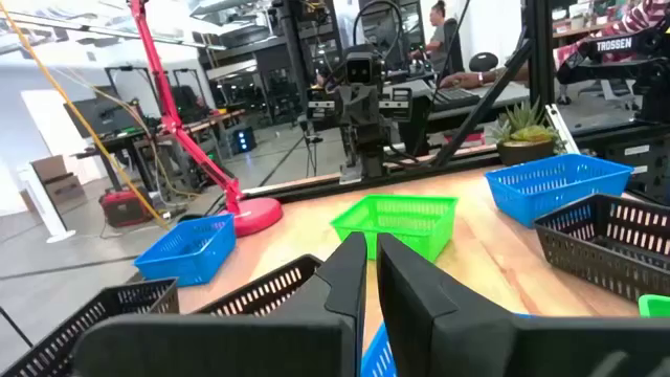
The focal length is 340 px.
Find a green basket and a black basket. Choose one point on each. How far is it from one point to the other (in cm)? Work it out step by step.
Green basket: at (410, 216), depth ≈ 51.4 cm
Black basket: at (603, 236), depth ≈ 39.8 cm
Offset in the image plane ≈ 20.5 cm
Depth offset = 51.4 - 39.8 = 11.6 cm
Distance = sqrt(offset in the image plane^2 + depth offset^2) = sqrt(20.5^2 + 11.6^2) = 23.6 cm
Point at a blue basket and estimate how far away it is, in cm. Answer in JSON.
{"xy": [601, 177], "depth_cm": 43.4}
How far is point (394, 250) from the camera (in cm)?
8.9
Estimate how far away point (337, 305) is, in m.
0.062
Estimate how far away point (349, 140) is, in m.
0.767
